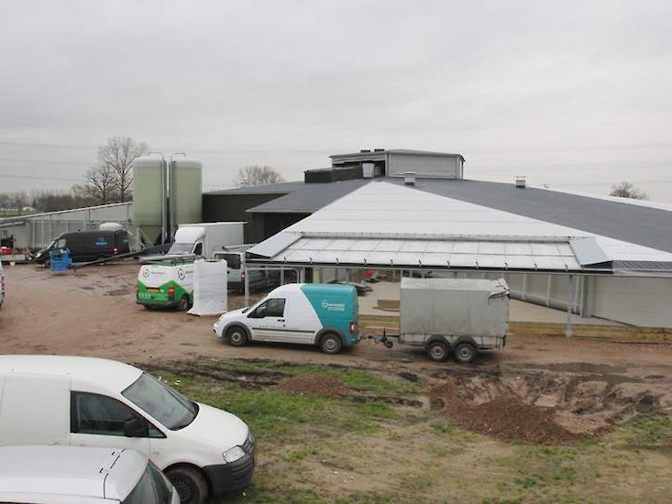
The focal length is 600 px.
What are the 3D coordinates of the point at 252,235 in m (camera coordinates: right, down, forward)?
(-5.43, -1.04, 39.14)

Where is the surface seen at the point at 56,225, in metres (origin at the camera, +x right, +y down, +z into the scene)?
(-23.90, -2.23, 51.41)

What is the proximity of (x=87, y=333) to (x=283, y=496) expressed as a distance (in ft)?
47.9

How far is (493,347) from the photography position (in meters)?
16.3

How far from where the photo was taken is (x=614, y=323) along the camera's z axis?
20602 mm

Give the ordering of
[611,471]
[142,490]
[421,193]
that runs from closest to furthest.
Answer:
[142,490]
[611,471]
[421,193]

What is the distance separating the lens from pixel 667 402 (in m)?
13.0

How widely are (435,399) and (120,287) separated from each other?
2302 centimetres

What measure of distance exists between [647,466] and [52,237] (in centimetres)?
5079

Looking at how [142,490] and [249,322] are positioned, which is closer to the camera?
[142,490]

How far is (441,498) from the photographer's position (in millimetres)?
8136

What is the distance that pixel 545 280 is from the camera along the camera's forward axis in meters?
25.1

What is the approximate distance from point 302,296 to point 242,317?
2000 mm

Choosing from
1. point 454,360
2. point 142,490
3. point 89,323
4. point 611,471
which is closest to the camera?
point 142,490

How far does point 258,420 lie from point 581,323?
13524mm

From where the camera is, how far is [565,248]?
74.7 feet

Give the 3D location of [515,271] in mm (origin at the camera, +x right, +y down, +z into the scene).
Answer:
(6115, 672, 20531)

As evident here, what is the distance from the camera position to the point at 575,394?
13.7 meters

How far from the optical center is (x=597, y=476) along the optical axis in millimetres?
8970

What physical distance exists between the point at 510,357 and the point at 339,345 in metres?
4.87

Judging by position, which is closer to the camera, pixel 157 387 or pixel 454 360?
pixel 157 387

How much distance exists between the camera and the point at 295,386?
13.5 m

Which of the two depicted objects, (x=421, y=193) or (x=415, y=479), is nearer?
(x=415, y=479)
